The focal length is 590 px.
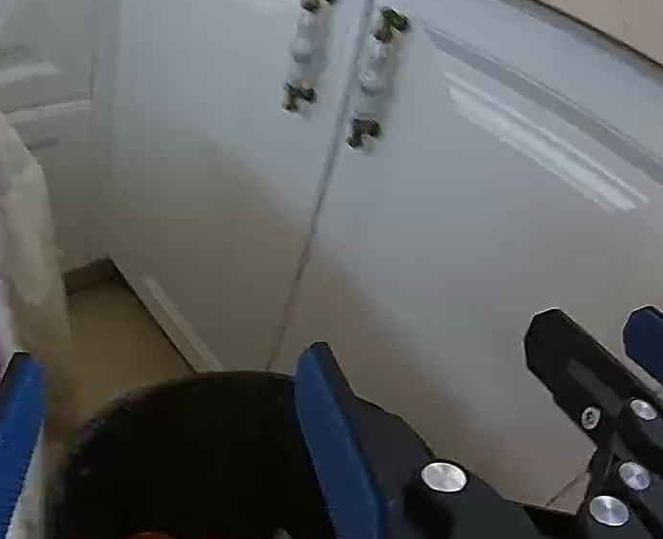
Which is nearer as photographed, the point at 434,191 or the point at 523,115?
the point at 523,115

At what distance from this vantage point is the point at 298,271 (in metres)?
0.609

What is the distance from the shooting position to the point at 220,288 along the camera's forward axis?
2.394ft

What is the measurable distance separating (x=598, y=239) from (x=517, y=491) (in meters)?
0.233

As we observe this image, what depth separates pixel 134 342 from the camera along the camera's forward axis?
0.902m

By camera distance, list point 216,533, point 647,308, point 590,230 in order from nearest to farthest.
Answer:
point 647,308
point 590,230
point 216,533

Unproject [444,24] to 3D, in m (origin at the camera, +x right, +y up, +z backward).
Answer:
(0.090, 0.173, -0.401)

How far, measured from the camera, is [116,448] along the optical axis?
378mm

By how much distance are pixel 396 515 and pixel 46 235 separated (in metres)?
0.482

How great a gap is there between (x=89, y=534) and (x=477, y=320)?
33.3 cm

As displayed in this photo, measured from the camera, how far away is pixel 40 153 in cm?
73.9

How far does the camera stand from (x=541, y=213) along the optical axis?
15.79 inches

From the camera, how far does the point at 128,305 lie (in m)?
0.954

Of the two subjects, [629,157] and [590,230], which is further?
[590,230]

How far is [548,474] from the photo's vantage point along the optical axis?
1.485ft

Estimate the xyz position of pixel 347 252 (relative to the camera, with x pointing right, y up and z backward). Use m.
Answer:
(0.015, 0.015, -0.550)

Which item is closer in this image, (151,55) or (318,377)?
(318,377)

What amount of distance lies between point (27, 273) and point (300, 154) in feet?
0.893

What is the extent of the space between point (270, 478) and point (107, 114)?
1.899ft

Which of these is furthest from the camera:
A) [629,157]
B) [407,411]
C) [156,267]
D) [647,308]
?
[156,267]

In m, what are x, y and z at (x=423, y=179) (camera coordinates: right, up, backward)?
(0.075, 0.069, -0.464)

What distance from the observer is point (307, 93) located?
0.500 metres

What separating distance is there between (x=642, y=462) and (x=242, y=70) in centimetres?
53.8
